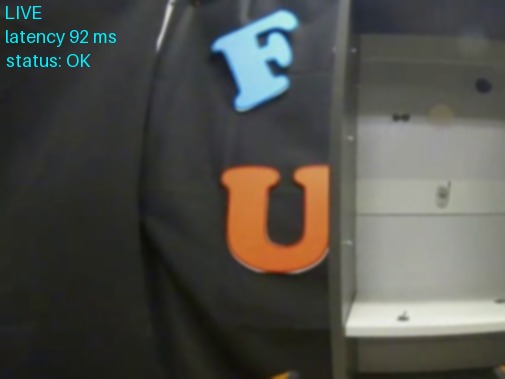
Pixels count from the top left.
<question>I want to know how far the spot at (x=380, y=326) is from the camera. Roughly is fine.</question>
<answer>~39 cm</answer>
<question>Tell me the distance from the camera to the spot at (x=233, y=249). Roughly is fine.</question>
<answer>~94 cm</answer>
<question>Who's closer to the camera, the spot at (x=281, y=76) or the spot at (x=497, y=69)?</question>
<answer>The spot at (x=497, y=69)</answer>
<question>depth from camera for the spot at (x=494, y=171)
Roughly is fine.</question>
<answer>~61 cm</answer>
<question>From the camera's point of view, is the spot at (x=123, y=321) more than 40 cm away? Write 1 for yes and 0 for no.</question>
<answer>1</answer>
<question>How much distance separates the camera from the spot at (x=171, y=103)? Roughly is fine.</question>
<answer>~106 cm</answer>
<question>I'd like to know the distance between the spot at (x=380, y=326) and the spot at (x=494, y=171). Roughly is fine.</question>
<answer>~45 cm</answer>
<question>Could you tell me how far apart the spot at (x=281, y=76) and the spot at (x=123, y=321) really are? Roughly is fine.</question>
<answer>~84 cm</answer>
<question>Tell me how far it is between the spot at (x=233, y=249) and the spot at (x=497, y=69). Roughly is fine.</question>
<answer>~78 cm</answer>
